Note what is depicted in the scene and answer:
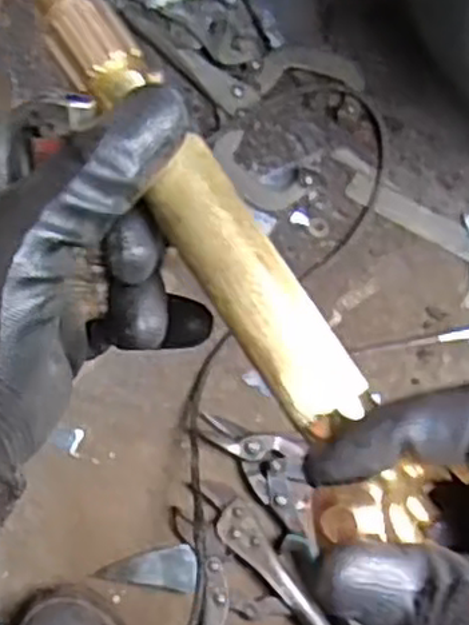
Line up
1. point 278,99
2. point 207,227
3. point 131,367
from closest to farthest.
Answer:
point 207,227 < point 131,367 < point 278,99

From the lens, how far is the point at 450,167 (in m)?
0.871

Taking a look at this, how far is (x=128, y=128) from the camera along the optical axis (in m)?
0.268

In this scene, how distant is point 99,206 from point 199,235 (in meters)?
0.035

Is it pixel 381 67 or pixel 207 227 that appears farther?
pixel 381 67

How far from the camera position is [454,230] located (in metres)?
0.845

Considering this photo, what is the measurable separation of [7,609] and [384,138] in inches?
22.29

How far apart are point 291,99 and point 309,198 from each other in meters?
0.102

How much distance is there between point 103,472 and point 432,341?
328 millimetres

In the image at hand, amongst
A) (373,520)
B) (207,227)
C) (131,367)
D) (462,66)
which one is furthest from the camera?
(131,367)

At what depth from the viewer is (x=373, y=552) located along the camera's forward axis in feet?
0.761

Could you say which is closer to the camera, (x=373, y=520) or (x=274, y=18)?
(x=373, y=520)

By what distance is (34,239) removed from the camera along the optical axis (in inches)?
10.12

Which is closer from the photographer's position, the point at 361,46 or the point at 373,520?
the point at 373,520

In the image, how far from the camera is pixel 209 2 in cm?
90.2

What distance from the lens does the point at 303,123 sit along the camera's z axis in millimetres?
886

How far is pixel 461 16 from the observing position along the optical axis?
60.2 cm

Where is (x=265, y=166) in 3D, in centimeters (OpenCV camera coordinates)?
(2.8, -13.6, 85.8)

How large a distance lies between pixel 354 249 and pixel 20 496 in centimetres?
39.0

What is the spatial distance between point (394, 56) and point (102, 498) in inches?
20.22

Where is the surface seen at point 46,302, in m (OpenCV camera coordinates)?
(-0.057, -0.003, 0.262)

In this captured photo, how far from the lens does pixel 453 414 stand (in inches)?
9.67

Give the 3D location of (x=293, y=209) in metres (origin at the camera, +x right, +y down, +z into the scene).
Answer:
(0.055, -0.095, 0.846)
